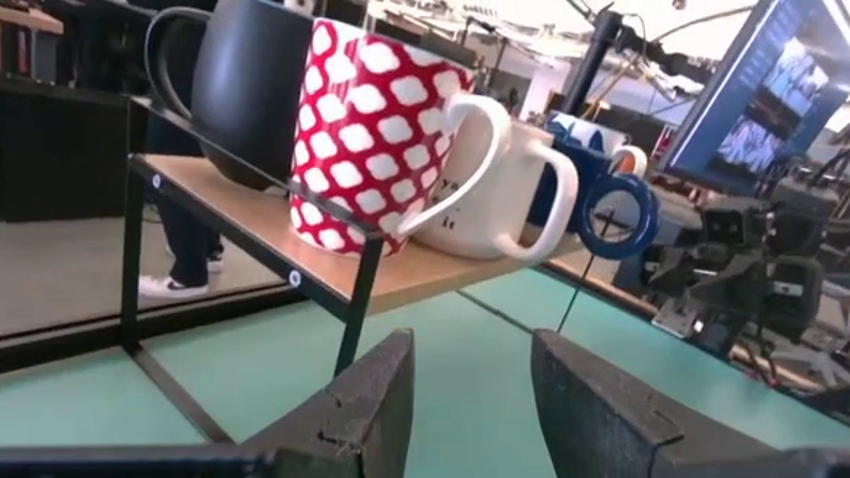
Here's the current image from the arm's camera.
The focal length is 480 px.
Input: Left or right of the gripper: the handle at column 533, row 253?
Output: Right
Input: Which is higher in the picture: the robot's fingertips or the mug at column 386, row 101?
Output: The mug at column 386, row 101
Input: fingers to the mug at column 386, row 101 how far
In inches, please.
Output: ~5.4 in
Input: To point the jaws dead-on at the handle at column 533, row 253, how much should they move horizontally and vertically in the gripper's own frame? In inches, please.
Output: 1.9 in to the right / 1.3 in down
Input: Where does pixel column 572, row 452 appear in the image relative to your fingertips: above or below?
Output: Below
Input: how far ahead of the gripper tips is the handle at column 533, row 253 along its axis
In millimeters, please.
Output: ~169 mm
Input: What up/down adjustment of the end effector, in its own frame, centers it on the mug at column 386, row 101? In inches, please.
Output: 2.1 in up
